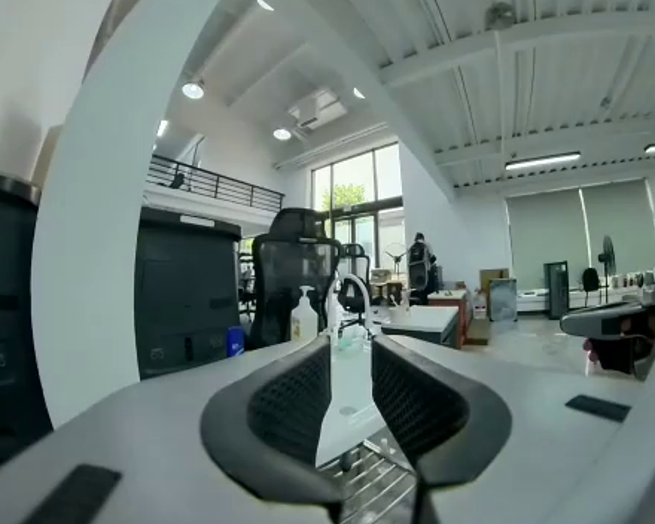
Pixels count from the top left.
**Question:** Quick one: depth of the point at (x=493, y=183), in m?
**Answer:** The camera is 4.06 m from the point at (x=493, y=183).

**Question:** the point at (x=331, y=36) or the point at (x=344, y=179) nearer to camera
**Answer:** That would be the point at (x=331, y=36).

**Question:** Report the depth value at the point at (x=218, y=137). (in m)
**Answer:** Maybe 5.69 m.

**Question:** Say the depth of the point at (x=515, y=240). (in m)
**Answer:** 3.93 m, roughly.

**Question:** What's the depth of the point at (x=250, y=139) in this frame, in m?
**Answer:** Close to 6.45 m.

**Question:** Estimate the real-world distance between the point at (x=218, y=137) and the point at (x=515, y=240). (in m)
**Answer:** Approximately 8.19 m.

